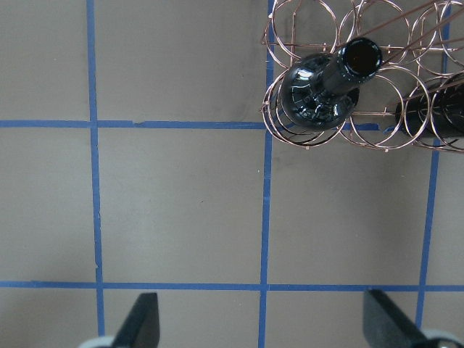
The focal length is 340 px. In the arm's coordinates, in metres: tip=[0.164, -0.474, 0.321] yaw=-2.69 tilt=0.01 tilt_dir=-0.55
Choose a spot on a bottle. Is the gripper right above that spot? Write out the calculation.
Bottle: pixel (320, 88)
Where the gripper would land: (244, 195)
Offset right in the picture ≈ 0.060 m
Offset up in the picture ≈ 0.117 m
Picture right, in the arm's axes = (cos(yaw), sin(yaw)) = (cos(-2.69), sin(-2.69)) = (-0.900, -0.436)
Picture up, in the arm's axes = (-sin(yaw), cos(yaw)) = (0.436, -0.900)
Move = offset right · picture right + offset up · picture up = 0.060 · (-0.900, -0.436) + 0.117 · (0.436, -0.900) = (-0.003, -0.131) m
Target = tip + move = (0.164, -0.474) + (-0.003, -0.131) = (0.161, -0.605) m
Length of the move = √((-0.003)² + (-0.131)²) = 0.131 m
Lined up (within 0.02 m)? 0.131 ≥ 0.02, so no
